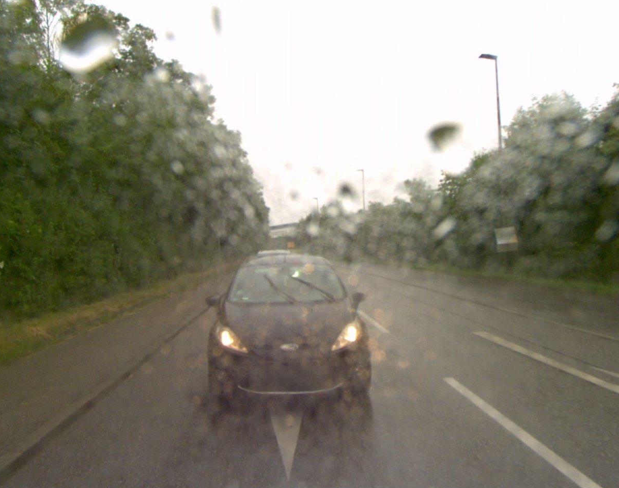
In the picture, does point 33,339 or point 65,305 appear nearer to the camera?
point 33,339

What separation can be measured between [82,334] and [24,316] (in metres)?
1.23

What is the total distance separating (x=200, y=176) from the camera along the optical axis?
26.8 meters

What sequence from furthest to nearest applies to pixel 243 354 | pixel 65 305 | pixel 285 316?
pixel 65 305
pixel 285 316
pixel 243 354

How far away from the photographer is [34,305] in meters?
9.64

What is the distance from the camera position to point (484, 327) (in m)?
9.23

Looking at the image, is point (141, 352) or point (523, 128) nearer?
point (141, 352)

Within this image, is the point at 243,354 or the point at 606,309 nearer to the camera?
the point at 243,354

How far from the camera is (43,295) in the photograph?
32.7ft

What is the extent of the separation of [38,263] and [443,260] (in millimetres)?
28671

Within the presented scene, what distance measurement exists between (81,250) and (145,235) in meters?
5.58

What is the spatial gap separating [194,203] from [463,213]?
1606 cm

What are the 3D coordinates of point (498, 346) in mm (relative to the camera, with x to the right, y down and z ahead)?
(2984, 1657, 7707)

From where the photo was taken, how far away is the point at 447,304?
13.0m

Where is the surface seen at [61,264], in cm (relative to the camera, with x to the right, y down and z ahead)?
(-625, 52, 1136)

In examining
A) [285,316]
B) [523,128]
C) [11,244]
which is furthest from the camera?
[523,128]

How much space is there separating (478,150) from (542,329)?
860 inches

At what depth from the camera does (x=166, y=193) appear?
21097mm

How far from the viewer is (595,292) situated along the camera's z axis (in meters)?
14.7

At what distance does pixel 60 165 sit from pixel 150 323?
20.2ft

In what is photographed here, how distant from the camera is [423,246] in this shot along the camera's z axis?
1410 inches

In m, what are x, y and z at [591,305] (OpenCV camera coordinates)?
(7.06, 1.56, 12.37)

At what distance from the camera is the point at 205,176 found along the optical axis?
26945 millimetres
